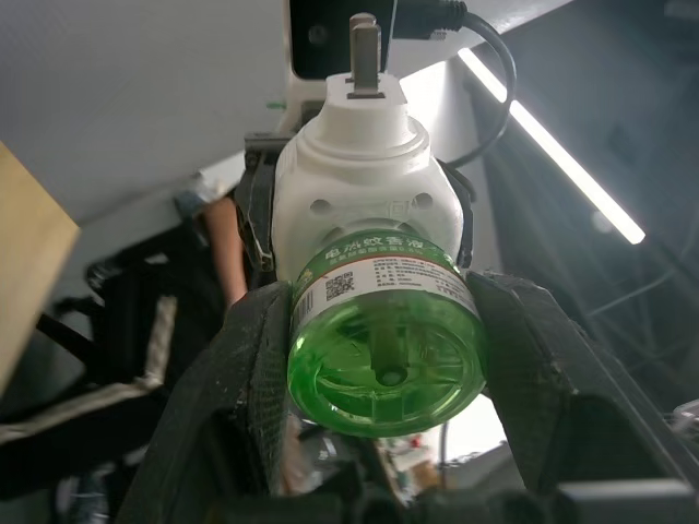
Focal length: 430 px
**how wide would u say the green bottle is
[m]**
0.036 metres

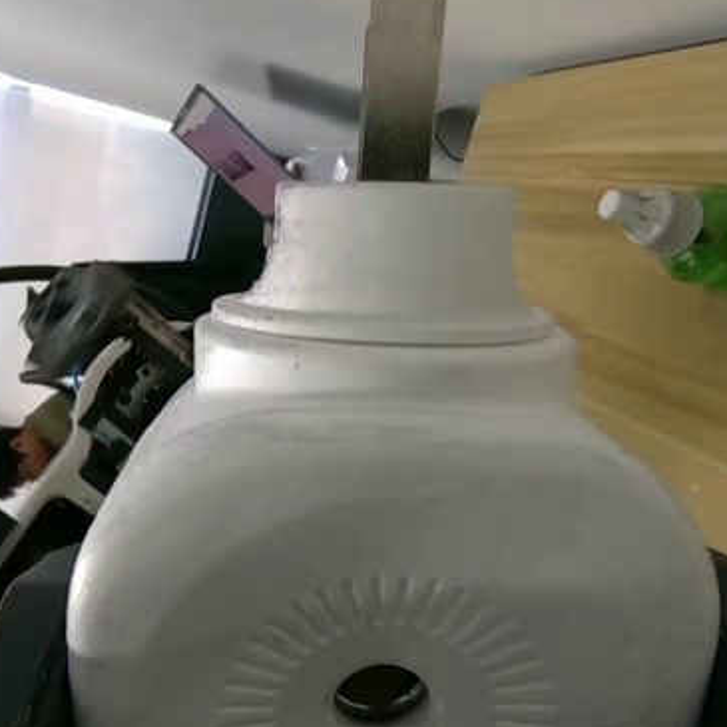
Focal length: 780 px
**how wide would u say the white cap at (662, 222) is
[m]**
0.025 metres

